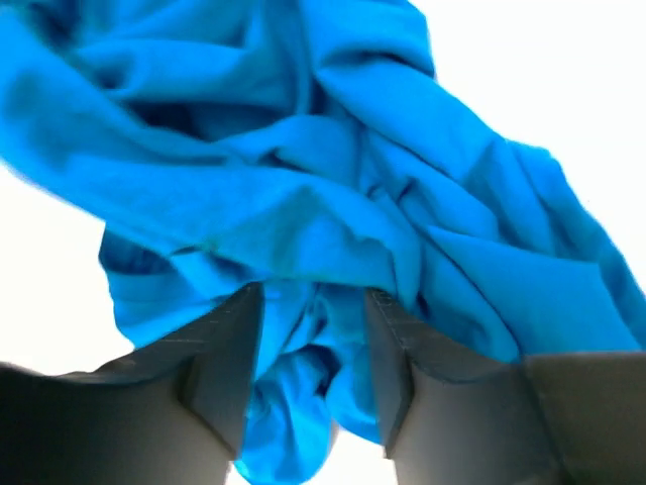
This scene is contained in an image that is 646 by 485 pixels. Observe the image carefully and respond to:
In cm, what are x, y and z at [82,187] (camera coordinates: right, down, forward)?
(-8.0, -2.0, 12.9)

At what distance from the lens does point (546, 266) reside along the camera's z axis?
0.384 feet

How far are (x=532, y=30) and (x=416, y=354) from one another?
10.9cm

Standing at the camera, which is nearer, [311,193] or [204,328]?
[204,328]

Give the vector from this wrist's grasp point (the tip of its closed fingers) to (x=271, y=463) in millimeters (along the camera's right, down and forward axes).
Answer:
(-19, 81, 28)

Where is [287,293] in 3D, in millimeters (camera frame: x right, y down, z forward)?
(-14, 16, 144)

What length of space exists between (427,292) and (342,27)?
8.8 cm

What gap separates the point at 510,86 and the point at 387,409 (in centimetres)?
10.9

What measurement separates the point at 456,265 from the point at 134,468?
0.337 ft

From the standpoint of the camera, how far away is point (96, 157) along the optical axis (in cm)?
13.1

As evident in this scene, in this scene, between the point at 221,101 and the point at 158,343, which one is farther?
the point at 221,101

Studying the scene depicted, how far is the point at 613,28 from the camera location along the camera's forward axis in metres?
0.11

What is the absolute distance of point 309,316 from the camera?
14.7cm

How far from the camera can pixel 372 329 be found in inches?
4.99

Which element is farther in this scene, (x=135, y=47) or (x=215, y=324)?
(x=135, y=47)

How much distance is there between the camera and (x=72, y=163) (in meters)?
0.13

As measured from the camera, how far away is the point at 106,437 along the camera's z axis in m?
0.05

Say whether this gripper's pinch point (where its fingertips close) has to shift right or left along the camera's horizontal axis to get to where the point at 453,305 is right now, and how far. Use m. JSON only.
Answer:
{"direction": "right", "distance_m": 0.047}

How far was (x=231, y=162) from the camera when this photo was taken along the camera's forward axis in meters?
0.13

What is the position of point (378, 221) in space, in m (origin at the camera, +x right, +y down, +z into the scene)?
(0.016, -0.008, 0.125)

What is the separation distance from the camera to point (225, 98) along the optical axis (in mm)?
137

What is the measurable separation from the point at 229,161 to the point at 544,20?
0.11 meters

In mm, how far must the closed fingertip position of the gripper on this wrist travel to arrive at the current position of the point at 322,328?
16

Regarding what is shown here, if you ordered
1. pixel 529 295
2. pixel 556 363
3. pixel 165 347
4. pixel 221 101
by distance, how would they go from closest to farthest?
pixel 556 363 < pixel 165 347 < pixel 529 295 < pixel 221 101

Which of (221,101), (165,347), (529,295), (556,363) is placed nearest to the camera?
(556,363)

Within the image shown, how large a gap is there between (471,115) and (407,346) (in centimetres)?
7.9

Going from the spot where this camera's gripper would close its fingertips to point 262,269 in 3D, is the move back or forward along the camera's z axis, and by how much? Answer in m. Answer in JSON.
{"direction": "back", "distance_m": 0.019}
